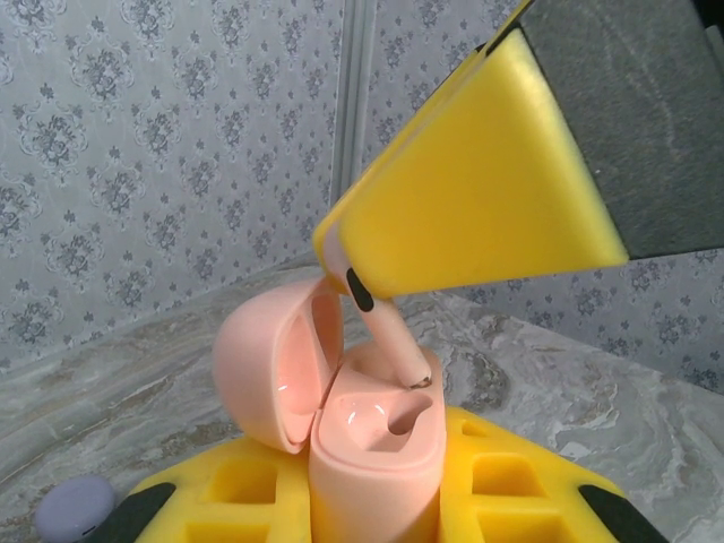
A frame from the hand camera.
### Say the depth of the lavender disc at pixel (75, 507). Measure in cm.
Around 31.9 centimetres.

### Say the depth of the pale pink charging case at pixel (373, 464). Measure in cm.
Around 5.9 centimetres.

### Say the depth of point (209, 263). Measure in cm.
Around 67.5 centimetres.

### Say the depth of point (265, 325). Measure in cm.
Around 6.8 centimetres.

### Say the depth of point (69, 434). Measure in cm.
Around 39.8 centimetres.

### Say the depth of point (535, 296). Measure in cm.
Around 73.9 centimetres.

